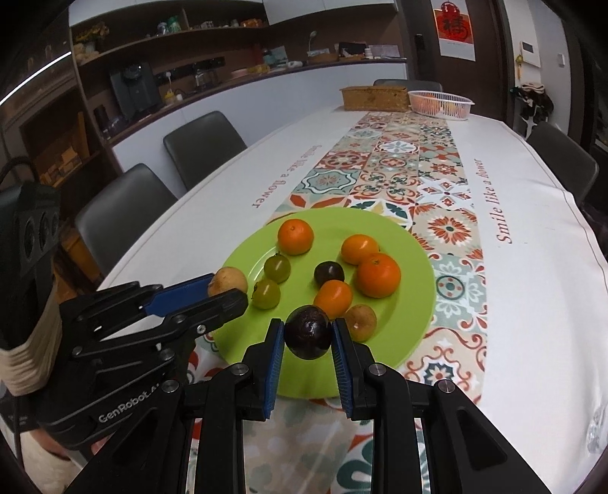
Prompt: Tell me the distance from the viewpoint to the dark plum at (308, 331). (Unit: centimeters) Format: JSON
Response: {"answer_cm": 11}

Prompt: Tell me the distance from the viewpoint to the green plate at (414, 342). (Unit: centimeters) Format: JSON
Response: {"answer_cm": 15}

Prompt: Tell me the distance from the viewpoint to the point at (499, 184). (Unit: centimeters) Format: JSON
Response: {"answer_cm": 30}

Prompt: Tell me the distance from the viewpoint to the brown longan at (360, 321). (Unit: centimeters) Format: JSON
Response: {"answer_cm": 17}

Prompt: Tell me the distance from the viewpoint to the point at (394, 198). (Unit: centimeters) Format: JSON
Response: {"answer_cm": 31}

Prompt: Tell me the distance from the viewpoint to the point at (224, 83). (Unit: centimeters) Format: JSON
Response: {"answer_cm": 127}

